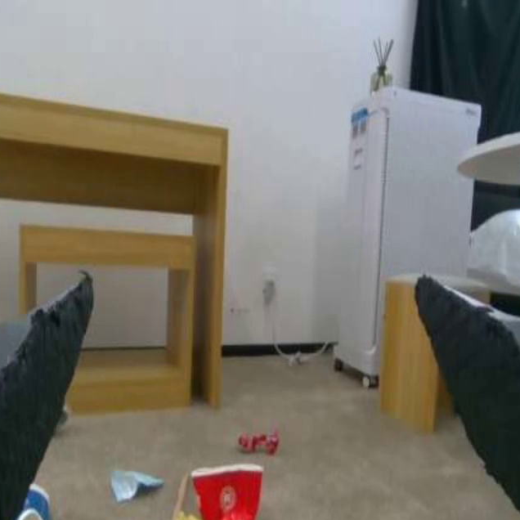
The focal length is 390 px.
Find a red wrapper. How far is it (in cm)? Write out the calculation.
Position in the image: (227, 489)
Opposite edges: (198, 505), (259, 498)
Span in the image = sqrt((259 - 198)^2 + (505 - 498)^2) = 61 px
Physical span ≈ 13.8 cm
Distance = focal length * physical span / span in the image = 390 * 13.8 / 61 = 88.2 cm
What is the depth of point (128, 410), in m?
1.399
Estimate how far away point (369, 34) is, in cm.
236.9
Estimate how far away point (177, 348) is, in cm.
154.8
